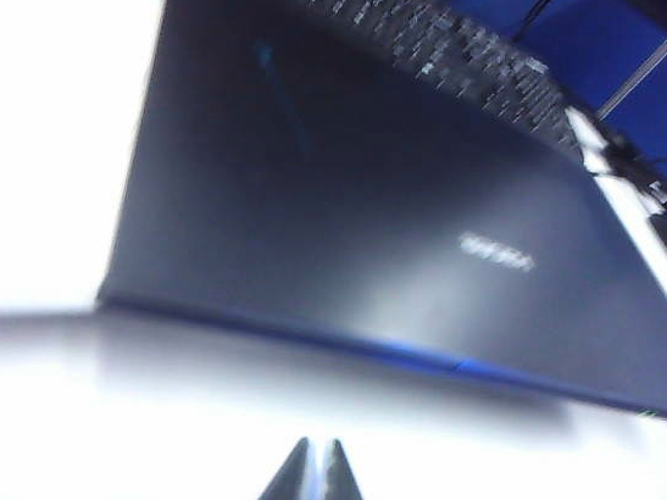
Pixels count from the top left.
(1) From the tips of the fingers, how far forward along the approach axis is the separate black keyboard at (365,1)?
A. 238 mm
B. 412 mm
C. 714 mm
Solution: B
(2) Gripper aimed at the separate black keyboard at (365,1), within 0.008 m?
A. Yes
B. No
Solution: B
